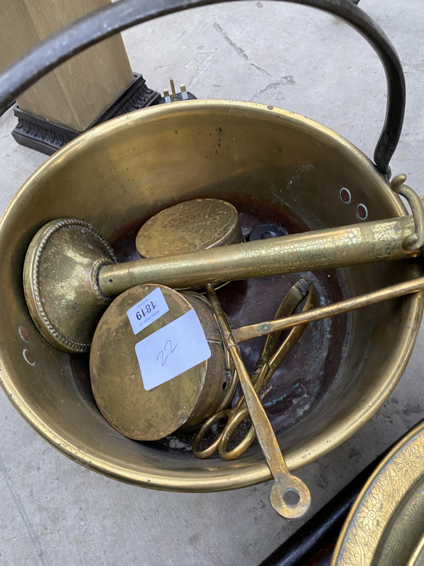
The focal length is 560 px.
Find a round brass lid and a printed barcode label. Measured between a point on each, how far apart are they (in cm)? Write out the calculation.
Round brass lid: at (128, 377), depth ≈ 44.7 cm
Printed barcode label: at (147, 310), depth ≈ 45.2 cm
Offset across the image ≈ 5.5 cm
Depth offset = 45.2 - 44.7 = 0.5 cm
Straight-line distance = √(offset across the image² + depth offset²) = √(5.5² + 0.5²) = 5.5 cm
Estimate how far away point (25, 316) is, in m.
0.456
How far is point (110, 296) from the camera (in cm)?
48.7
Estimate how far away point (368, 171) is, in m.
0.436
